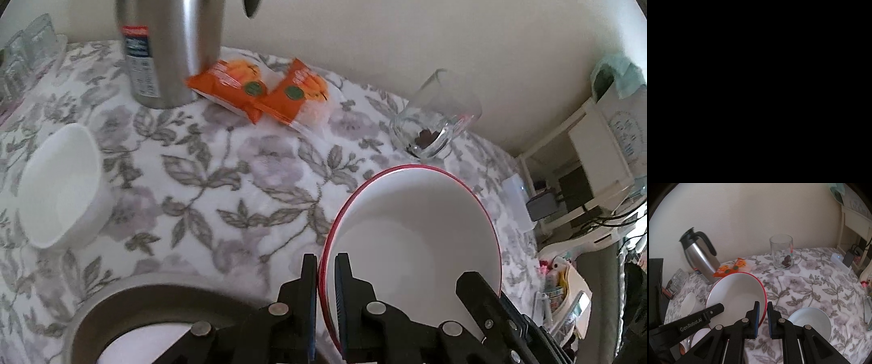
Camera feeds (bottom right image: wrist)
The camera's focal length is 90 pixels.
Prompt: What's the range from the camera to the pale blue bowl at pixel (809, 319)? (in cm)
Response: around 17 cm

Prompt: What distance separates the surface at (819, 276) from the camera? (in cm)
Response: around 26 cm

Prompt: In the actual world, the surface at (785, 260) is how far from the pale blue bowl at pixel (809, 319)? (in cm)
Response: around 21 cm

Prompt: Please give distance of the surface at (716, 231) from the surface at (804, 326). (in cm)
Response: around 47 cm

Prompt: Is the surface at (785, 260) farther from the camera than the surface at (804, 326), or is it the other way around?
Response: the surface at (785, 260)

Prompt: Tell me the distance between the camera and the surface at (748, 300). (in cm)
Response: around 16 cm

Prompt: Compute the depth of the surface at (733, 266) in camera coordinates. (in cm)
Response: around 33 cm

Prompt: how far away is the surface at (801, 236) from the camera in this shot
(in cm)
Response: around 36 cm

